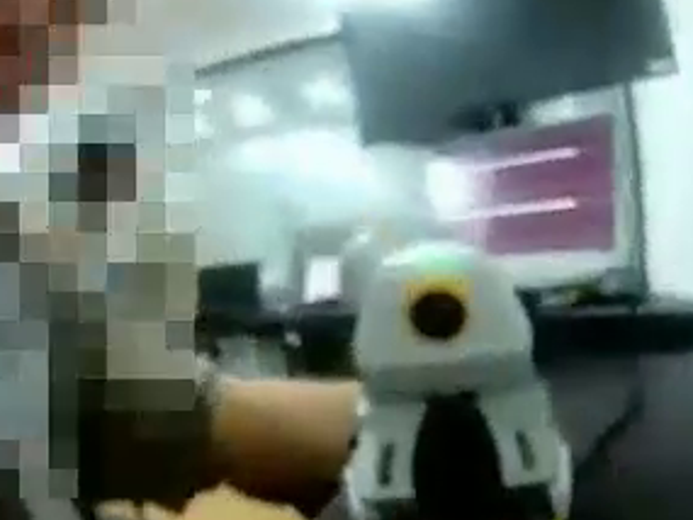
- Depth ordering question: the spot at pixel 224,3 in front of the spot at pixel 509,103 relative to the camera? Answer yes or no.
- No.
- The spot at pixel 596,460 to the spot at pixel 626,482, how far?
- 4.1 cm.
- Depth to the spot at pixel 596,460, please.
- 26.8 cm.
